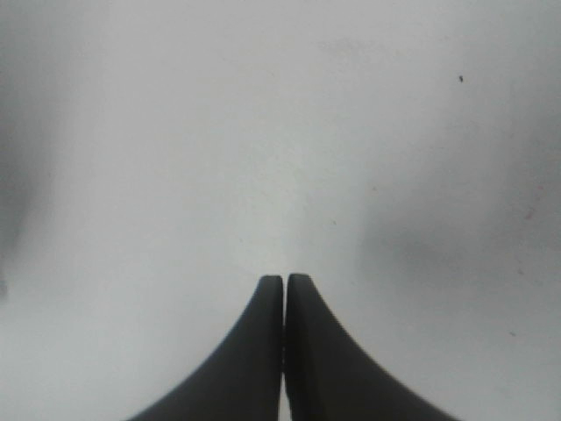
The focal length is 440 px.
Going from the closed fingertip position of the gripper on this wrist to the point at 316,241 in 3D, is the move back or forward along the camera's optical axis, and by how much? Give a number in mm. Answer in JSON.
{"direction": "forward", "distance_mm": 64}

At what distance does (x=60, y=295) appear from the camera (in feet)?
0.744

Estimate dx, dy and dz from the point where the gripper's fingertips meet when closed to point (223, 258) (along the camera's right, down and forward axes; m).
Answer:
(-0.026, -0.002, 0.076)

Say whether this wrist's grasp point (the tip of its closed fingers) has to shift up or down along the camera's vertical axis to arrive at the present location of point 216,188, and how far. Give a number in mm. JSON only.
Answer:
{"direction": "up", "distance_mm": 33}

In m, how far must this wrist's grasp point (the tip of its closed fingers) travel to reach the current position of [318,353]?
0.041

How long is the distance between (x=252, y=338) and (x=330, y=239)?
0.337 ft

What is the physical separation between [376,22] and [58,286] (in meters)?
0.197

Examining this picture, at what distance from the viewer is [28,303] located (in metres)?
0.235

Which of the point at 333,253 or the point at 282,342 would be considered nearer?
the point at 282,342

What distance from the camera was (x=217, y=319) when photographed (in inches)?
7.89

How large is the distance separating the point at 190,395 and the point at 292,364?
1.37 inches

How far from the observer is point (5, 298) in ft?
0.786

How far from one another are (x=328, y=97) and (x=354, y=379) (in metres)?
0.128

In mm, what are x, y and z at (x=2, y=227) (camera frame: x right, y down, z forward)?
(-148, 18, 235)

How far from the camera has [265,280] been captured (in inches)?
4.53

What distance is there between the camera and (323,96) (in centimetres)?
17.9

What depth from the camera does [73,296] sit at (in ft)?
0.734

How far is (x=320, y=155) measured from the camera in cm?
18.1

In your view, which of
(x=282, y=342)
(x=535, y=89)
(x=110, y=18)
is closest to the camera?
(x=282, y=342)

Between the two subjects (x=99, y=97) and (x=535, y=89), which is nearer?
(x=535, y=89)

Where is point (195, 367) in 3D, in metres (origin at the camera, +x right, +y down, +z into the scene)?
(-0.040, 0.082, 0.207)

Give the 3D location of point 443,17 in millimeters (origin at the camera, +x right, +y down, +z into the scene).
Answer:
(61, -66, 167)

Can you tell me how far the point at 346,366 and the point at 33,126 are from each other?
209 millimetres

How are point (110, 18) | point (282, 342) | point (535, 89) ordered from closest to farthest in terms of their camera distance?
point (282, 342)
point (535, 89)
point (110, 18)

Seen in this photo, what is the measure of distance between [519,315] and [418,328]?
0.037 metres

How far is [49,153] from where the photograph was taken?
22.0 centimetres
